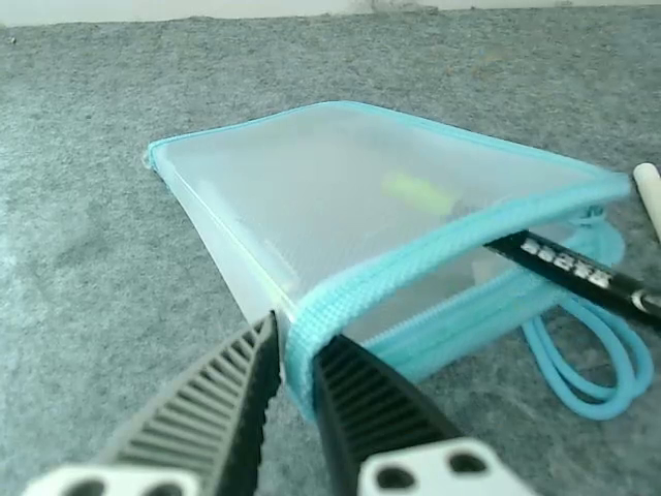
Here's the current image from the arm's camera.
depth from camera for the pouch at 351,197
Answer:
19.2 centimeters
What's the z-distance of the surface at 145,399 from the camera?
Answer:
19.2 centimeters
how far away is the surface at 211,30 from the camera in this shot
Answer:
36.2 centimeters
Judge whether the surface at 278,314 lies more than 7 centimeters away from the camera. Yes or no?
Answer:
Yes
